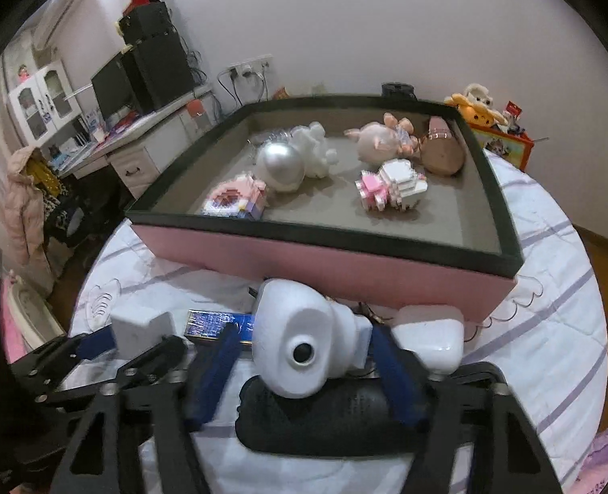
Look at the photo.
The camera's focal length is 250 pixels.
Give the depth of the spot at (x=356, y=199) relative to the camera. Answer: 21.0 centimeters
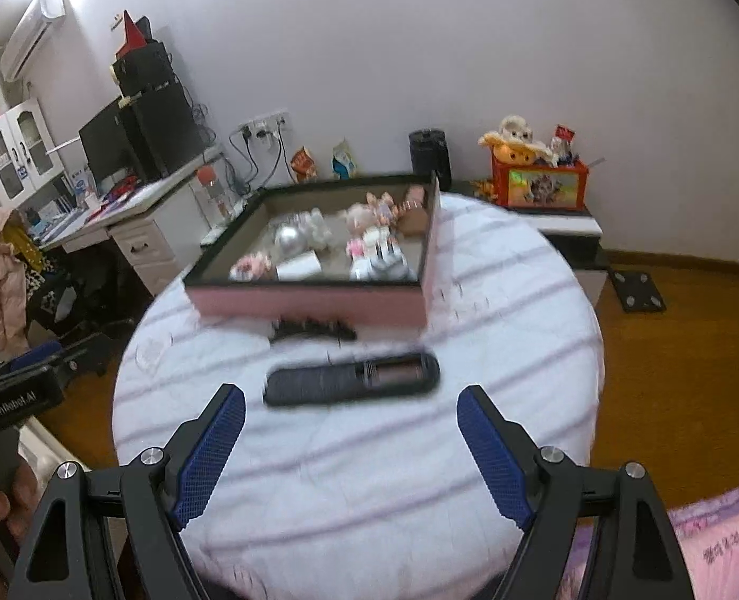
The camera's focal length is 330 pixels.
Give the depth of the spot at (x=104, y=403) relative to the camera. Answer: 120.9 centimeters
